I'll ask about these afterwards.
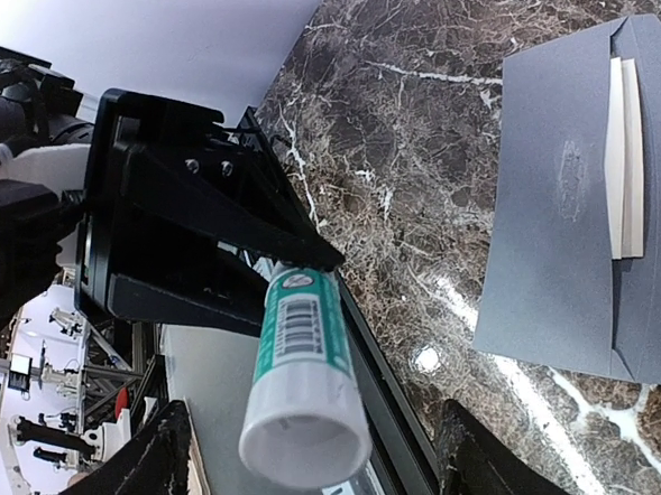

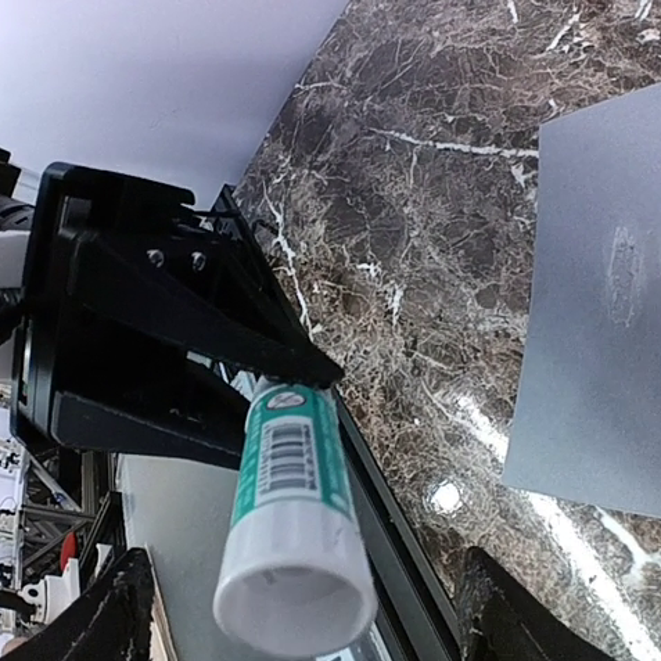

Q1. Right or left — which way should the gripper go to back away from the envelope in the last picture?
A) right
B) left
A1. B

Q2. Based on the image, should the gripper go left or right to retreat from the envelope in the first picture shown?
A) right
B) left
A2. B

